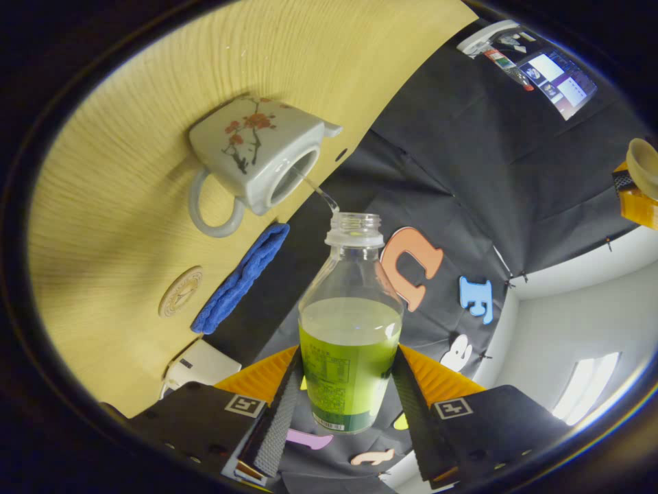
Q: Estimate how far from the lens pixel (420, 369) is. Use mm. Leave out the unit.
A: 92
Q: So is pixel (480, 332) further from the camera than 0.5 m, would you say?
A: yes
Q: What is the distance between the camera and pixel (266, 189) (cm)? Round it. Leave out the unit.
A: 11
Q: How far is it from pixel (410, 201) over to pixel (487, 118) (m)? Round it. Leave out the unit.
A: 0.58
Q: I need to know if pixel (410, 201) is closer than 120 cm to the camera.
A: yes
